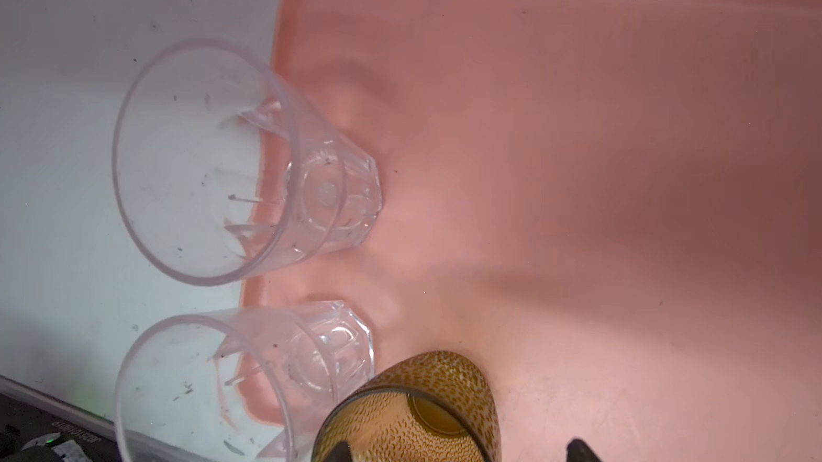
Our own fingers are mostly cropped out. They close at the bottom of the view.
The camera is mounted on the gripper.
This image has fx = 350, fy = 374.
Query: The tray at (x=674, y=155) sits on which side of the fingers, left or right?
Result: right
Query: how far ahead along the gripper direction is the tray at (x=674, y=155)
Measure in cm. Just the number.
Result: 11.9
